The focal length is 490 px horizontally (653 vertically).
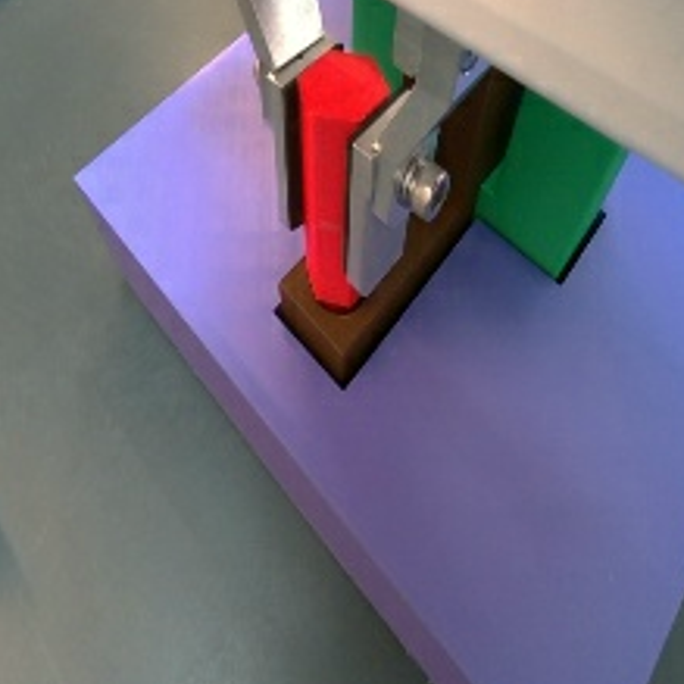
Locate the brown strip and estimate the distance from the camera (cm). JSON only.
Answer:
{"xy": [354, 326], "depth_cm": 15.4}

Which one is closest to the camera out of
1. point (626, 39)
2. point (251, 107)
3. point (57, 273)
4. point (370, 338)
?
point (626, 39)

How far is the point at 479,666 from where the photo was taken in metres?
0.128

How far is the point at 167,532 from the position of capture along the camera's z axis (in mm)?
192

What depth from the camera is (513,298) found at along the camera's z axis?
17.1cm

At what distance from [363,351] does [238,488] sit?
7.6 cm

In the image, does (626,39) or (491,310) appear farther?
(491,310)

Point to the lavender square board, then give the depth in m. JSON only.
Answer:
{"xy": [454, 479], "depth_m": 0.147}

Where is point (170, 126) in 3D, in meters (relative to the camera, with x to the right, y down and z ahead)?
(-0.074, -0.069, 0.203)

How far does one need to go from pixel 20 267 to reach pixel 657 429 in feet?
0.920

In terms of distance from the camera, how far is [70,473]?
200 millimetres

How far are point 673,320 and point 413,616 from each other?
0.114m

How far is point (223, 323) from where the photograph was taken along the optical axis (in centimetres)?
16.6

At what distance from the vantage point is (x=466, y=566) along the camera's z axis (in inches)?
5.41

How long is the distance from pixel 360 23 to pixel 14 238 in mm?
200

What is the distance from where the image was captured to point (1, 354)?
221 mm

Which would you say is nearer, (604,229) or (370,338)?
(370,338)

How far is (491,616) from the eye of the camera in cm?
13.3

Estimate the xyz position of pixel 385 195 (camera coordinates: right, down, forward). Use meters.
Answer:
(0.010, -0.027, 0.118)
